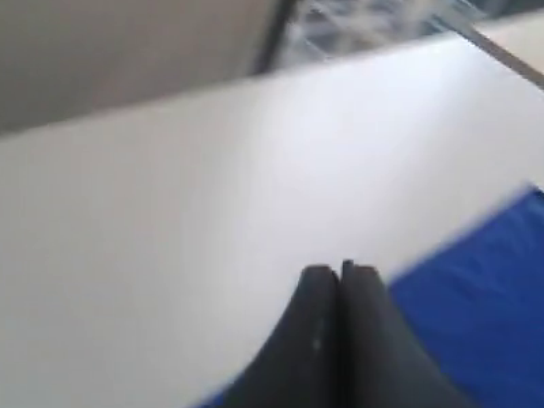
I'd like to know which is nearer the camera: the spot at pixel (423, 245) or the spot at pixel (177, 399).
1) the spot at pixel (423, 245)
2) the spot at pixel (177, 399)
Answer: 2
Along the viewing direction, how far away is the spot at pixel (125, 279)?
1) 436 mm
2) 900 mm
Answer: 1
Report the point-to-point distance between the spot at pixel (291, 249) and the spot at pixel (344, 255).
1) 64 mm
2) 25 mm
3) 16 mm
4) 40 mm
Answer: 4
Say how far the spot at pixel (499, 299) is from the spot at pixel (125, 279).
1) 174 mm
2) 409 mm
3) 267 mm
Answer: 3
